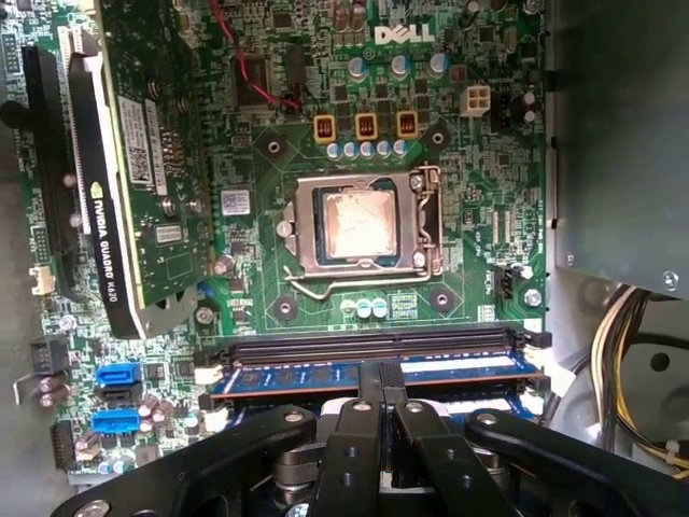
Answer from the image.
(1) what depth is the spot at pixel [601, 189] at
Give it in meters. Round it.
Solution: 0.17 meters
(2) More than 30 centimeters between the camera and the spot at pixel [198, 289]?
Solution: no
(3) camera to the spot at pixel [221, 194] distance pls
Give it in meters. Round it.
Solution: 0.20 meters
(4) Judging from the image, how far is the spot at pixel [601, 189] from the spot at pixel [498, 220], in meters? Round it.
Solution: 0.04 meters
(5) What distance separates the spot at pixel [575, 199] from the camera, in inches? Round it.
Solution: 7 inches
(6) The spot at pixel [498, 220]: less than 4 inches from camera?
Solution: no
